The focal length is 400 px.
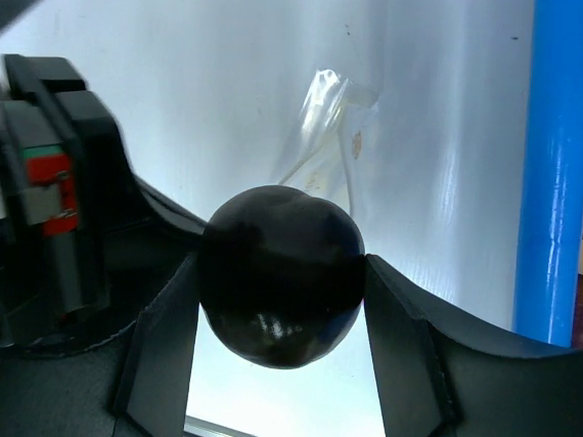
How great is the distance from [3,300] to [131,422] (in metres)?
0.043

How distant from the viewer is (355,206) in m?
0.273

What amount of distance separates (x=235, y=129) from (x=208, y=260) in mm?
171

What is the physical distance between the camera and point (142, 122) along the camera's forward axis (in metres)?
0.304

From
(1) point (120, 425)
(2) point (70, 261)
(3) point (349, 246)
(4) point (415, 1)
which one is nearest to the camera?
(1) point (120, 425)

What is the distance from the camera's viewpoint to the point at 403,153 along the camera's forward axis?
0.846 ft

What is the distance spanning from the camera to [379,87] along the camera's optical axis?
25.4cm

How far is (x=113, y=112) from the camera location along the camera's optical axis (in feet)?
1.014

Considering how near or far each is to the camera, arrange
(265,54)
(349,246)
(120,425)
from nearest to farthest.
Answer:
(120,425)
(349,246)
(265,54)

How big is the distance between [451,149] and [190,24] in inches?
7.78

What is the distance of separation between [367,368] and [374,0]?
25.1cm

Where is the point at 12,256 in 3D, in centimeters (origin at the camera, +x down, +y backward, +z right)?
(0.9, -8.9, -6.3)

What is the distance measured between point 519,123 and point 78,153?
0.787ft

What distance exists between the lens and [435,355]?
0.254ft

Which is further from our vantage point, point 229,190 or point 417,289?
point 229,190

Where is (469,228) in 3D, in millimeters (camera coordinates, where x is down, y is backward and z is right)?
(7, -256, 114)

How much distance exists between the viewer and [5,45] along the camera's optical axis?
1.061ft

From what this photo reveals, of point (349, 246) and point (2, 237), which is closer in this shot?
point (2, 237)

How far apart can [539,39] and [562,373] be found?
0.117 metres

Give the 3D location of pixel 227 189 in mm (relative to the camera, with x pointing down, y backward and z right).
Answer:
(-21, -296, -47)

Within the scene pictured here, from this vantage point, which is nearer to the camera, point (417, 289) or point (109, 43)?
point (417, 289)

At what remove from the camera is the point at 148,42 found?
29.0 cm

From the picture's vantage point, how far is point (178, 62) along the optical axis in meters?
0.287
